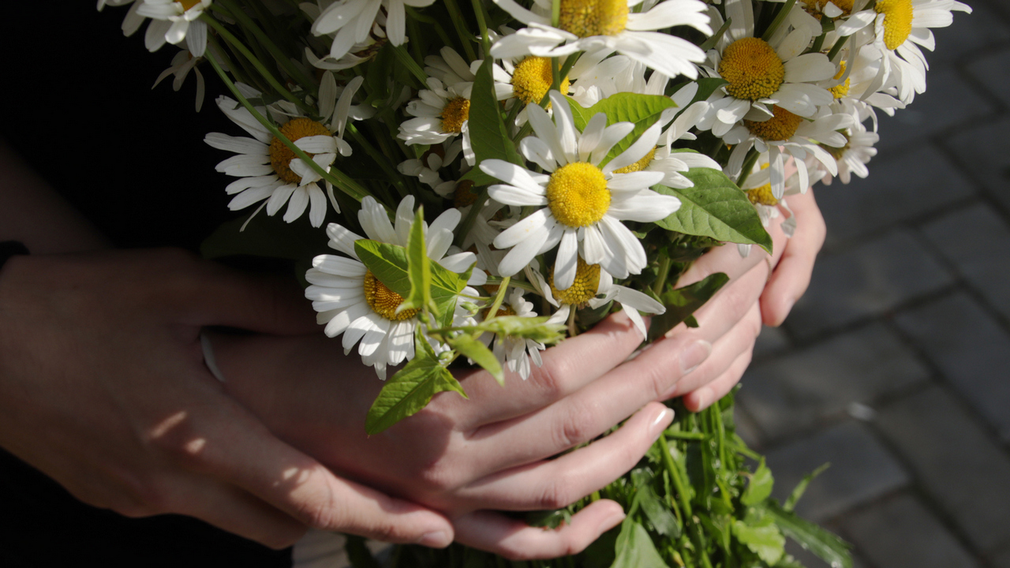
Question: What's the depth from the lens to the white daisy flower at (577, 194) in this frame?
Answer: Its depth is about 11.7 inches.

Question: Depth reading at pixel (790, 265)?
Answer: Somewhere near 19.5 inches.

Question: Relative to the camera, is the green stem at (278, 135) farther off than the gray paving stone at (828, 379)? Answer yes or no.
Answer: No

